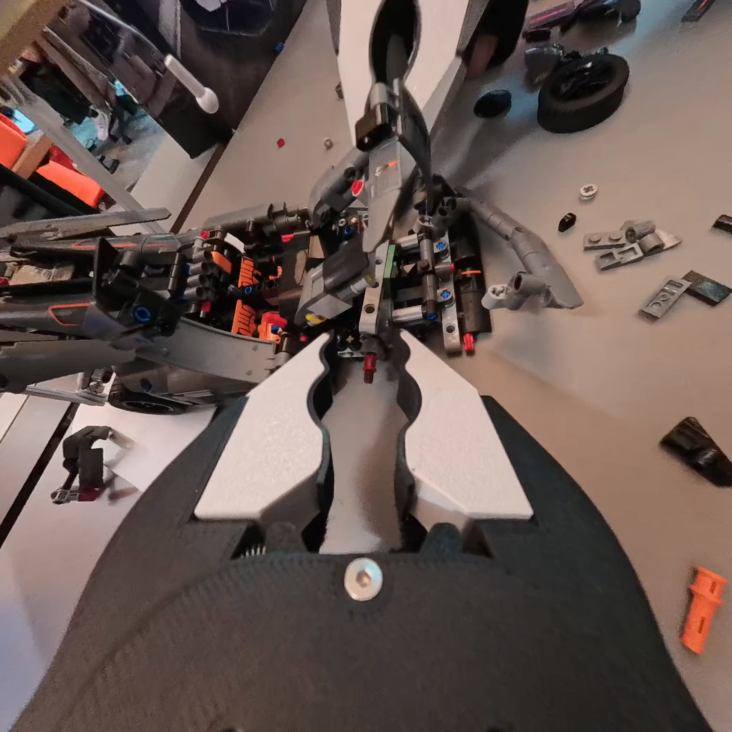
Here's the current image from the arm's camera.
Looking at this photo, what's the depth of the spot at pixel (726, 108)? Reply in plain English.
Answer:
About 15.1cm from the camera.
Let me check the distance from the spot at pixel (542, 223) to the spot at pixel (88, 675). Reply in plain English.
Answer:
Best guess: 22.2cm.
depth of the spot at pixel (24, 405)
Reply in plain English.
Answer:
Roughly 33.2cm.
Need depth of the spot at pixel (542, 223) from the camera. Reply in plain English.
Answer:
16.9cm, roughly.
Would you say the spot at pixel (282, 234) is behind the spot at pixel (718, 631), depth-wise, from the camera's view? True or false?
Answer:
True
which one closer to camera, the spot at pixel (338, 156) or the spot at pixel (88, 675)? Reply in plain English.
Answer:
The spot at pixel (88, 675) is in front.
